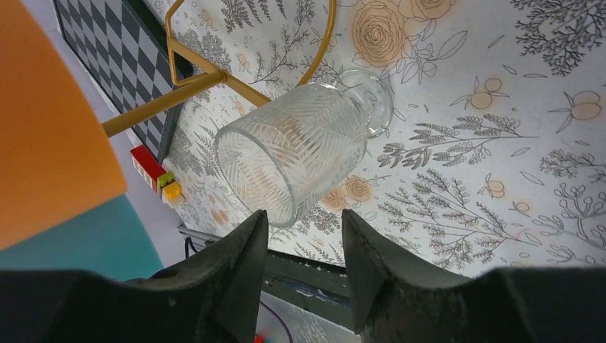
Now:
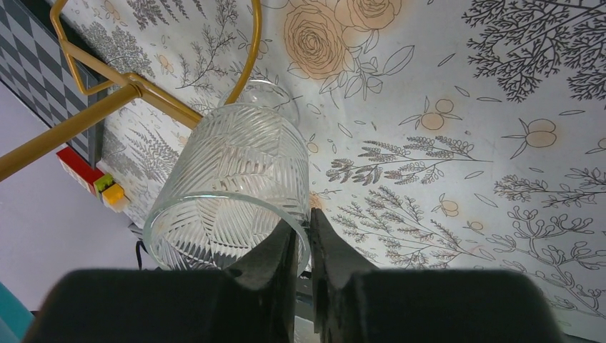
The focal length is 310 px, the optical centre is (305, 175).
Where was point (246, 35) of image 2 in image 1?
[319, 31]
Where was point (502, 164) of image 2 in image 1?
[548, 139]
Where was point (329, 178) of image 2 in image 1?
[380, 163]
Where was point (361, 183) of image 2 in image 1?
[410, 167]
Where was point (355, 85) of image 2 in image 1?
[411, 70]
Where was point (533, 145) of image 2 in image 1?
[578, 118]
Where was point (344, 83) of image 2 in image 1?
[402, 70]
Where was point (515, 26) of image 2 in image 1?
[559, 6]
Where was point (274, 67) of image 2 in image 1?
[340, 58]
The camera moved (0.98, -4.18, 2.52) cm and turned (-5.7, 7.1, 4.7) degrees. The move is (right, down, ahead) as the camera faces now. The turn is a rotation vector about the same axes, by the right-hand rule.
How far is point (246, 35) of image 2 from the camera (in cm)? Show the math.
Match in image 1: (319, 31)
Lens distortion: small
With the camera's turn undone = (319, 31) rotated by (5.7, -7.1, -4.7) degrees = (266, -8)
Parallax in y = -8 - 35 = -43 px
Pixels from centre = -8 - 175 = -183 px
Depth = (focal length * move down - pixels from centre * move ahead) / parallax = (310 * (-4.18) - (-183) * 2.52) / (-43) = (-1295.8 - (-461.16)) / (-43) = -834.64 / (-43) = 19.4 cm
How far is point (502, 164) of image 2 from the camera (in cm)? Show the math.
Match in image 1: (548, 139)
Lens distortion: small
With the camera's turn undone = (548, 139) rotated by (5.7, -7.1, -4.7) degrees = (490, 94)
Parallax in y = 94 - 164 = -70 px
Pixels from centre = 94 - 175 = -81 px
Depth = (focal length * move down - pixels from centre * move ahead) / parallax = (310 * (-4.18) - (-81) * 2.52) / (-70) = (-1295.8 - (-204.12)) / (-70) = -1091.68 / (-70) = 15.6 cm
